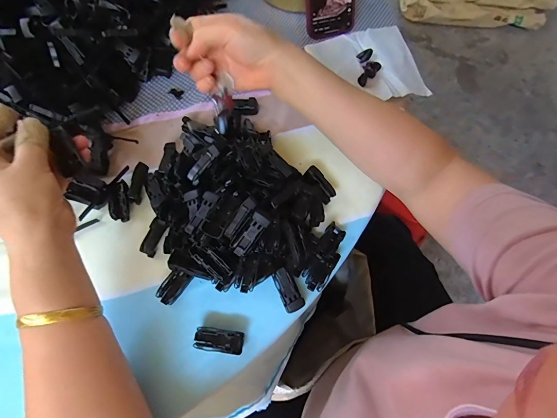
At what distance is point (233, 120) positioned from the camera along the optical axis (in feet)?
1.311

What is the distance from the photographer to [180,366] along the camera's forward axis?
297mm

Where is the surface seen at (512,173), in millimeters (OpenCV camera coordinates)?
(1026, -157, 1378)

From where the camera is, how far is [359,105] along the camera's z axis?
0.324 m

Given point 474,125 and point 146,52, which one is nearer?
point 146,52

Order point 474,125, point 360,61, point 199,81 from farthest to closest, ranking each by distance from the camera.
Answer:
point 474,125
point 360,61
point 199,81

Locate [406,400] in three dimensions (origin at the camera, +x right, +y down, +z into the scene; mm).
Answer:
(98, 146, 240)

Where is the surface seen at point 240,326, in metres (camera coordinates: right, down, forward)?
(-0.038, 0.119, 0.318)

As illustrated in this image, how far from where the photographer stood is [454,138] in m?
1.473

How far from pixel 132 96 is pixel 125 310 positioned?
0.281 meters

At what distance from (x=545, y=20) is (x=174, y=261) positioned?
2.426 m

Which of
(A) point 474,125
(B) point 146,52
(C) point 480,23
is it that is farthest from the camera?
(C) point 480,23

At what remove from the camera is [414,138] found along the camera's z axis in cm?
32.7

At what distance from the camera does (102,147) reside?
0.374 metres

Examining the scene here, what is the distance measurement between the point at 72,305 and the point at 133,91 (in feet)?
0.987

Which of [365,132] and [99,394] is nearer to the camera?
[99,394]

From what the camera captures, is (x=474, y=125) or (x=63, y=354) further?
(x=474, y=125)

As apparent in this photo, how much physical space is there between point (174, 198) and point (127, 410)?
19.2 cm

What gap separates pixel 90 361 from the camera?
0.782ft

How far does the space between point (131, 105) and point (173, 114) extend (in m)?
0.061

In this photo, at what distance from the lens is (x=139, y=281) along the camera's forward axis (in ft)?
1.069

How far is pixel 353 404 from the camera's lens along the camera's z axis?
0.263 m

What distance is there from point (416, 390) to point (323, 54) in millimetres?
444
